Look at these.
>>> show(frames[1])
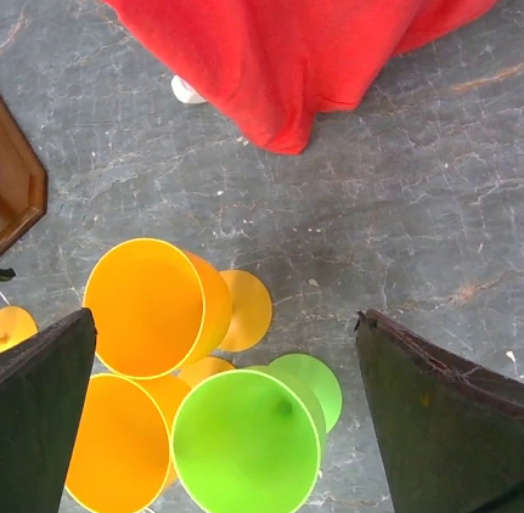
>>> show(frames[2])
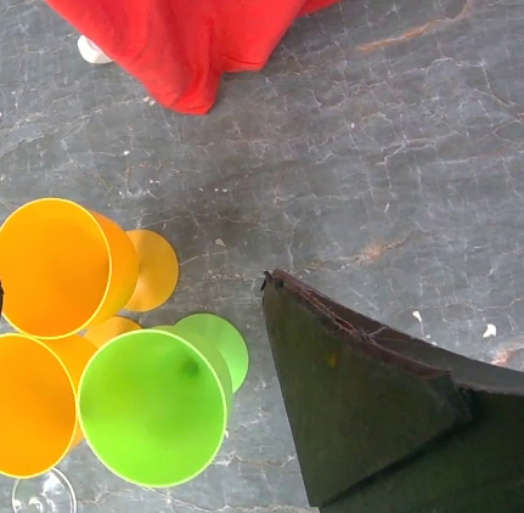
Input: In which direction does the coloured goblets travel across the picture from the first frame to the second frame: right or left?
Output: left
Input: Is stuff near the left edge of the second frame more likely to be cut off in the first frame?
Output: no
